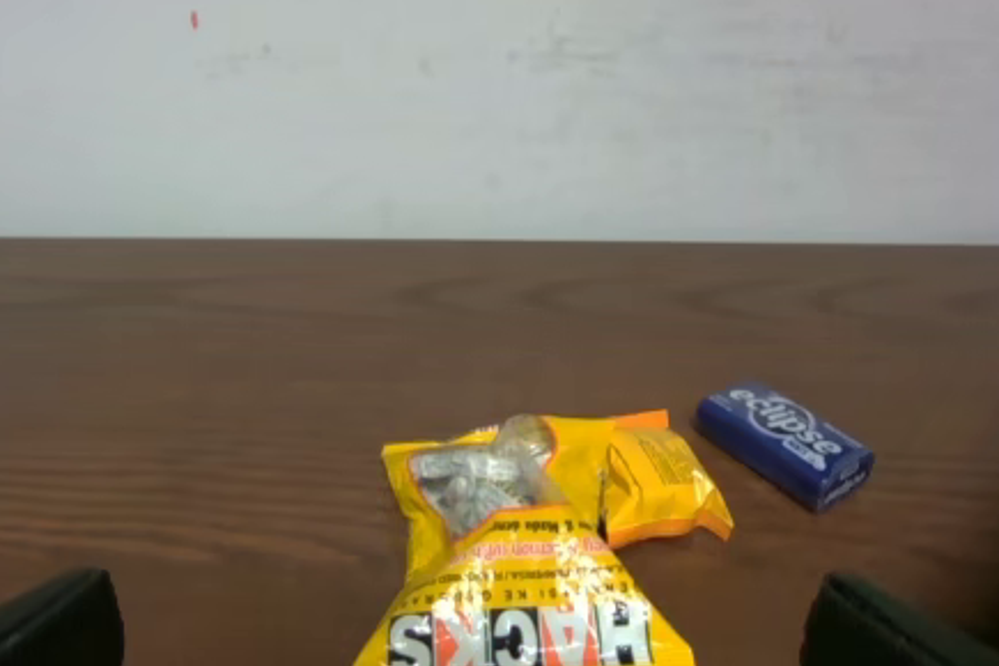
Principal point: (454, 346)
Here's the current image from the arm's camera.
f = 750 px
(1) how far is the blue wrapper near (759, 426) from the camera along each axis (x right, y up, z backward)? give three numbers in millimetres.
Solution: (146, -38, -359)
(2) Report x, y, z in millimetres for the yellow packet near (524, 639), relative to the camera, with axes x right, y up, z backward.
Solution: (22, -96, -244)
